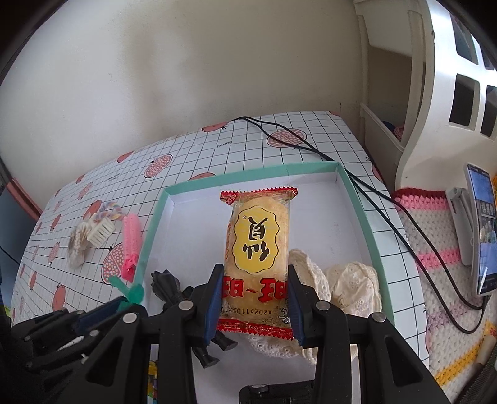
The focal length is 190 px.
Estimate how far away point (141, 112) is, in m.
0.414
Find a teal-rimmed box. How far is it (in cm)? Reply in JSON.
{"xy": [318, 167], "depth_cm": 21.3}
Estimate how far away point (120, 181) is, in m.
0.364
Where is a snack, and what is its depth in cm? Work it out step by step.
Location: (256, 255)
Edge pixels: (224, 260), (287, 262)
Size in the image = sqrt((287 - 224)^2 + (262 - 260)^2) = 63 px
True size ≈ 3.7 cm
Distance = focal length * true size / size in the image = 190 * 3.7 / 63 = 11.2 cm
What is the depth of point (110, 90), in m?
0.339
